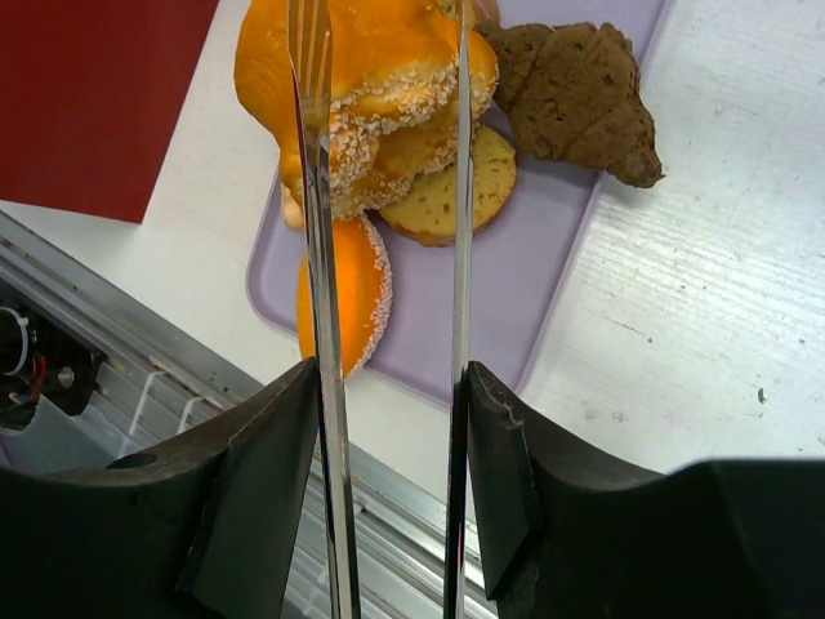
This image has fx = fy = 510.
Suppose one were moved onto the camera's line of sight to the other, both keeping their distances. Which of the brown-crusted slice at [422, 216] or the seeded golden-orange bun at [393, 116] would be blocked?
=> the brown-crusted slice
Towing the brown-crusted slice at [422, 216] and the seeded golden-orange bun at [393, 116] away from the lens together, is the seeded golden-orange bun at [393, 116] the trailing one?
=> yes
